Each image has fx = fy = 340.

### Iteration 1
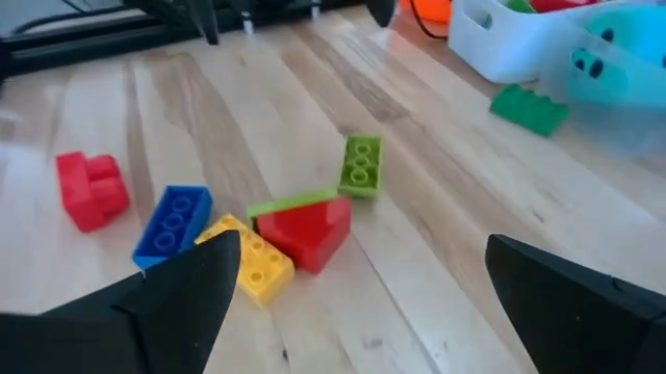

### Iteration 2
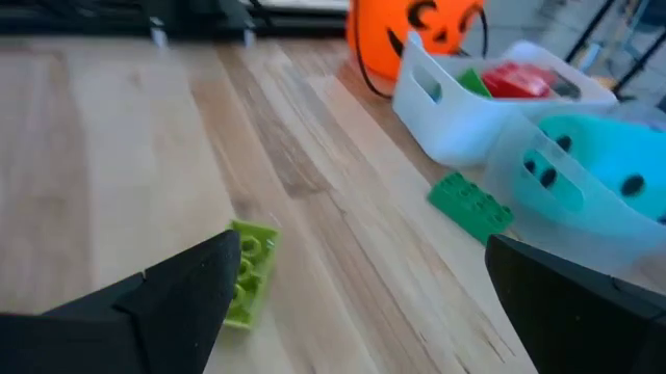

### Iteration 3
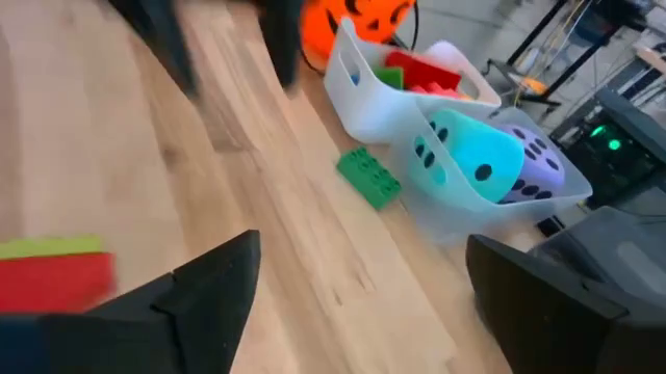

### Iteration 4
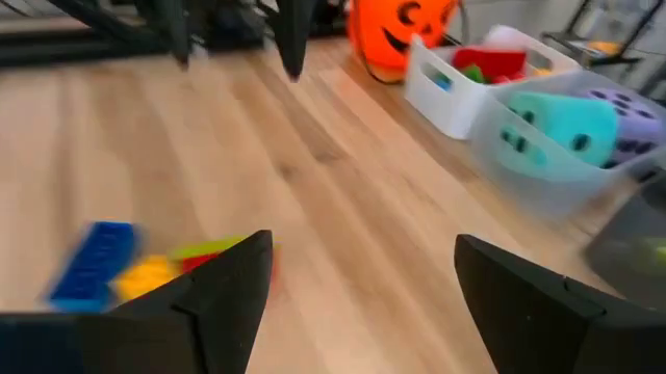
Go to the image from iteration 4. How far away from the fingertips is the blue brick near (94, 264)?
21.8 centimetres
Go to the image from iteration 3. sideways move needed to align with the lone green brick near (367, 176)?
2.3 centimetres to the right
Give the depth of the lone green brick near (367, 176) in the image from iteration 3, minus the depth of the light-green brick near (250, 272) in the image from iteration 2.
14.4 centimetres
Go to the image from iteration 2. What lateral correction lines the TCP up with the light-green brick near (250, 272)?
5.7 centimetres to the left
